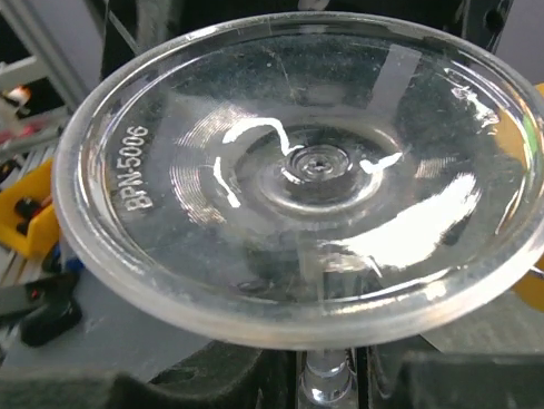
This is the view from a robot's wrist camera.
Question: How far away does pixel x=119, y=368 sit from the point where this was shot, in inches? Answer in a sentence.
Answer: Pixel x=119, y=368 appears at a camera distance of 26.9 inches.

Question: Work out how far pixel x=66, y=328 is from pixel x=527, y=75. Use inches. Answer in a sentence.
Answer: The real-world distance between pixel x=66, y=328 and pixel x=527, y=75 is approximately 33.9 inches.

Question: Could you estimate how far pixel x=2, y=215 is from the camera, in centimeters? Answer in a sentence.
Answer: Pixel x=2, y=215 appears at a camera distance of 95.5 centimeters.

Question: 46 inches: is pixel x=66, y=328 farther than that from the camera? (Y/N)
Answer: N

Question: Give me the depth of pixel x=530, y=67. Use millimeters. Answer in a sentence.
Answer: From the lens, pixel x=530, y=67 is about 792 millimeters away.

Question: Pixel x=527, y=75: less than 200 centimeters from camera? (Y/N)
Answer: Y

